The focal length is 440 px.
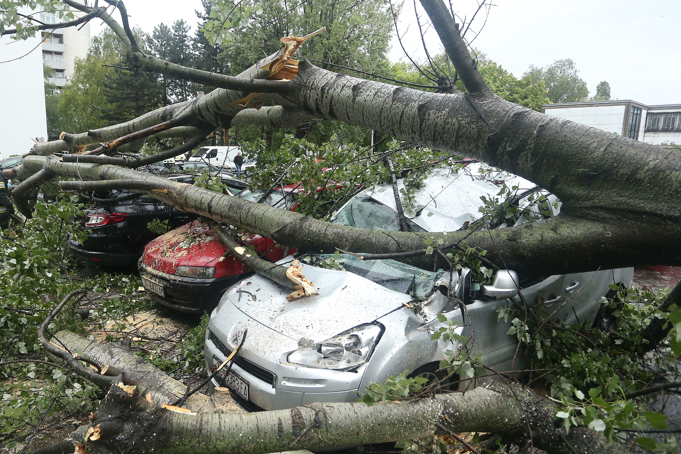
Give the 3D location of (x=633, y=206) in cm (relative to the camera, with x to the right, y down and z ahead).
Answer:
(154, -11, 241)

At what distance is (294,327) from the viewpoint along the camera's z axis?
3.08 metres

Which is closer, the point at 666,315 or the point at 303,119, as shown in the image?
the point at 666,315

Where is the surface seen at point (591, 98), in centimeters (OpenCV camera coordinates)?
(3705, -1895, 6792)

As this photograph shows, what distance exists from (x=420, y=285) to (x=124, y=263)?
4.57 meters

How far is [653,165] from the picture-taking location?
236cm

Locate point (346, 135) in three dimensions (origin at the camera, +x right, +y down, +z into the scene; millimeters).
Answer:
(78, -1273, 6255)

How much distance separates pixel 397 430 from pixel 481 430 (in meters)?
0.50

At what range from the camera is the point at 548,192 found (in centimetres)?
398

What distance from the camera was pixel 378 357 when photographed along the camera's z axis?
2.79 m

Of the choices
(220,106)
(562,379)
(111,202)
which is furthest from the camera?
(111,202)

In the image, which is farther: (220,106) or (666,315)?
(220,106)

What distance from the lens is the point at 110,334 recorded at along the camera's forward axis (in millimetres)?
4542

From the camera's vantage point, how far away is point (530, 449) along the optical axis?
2.97 m

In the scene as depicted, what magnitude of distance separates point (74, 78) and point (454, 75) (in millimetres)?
48552

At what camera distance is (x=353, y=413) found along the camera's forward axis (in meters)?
2.08

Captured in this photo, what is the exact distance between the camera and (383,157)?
521 cm

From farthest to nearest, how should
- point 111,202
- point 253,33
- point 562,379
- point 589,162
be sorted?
point 253,33, point 111,202, point 562,379, point 589,162

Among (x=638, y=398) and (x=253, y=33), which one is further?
(x=253, y=33)

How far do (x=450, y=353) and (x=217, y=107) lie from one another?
3606 mm

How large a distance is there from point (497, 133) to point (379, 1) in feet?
67.6

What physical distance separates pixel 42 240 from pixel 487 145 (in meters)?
4.40

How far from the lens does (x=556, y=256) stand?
9.23ft
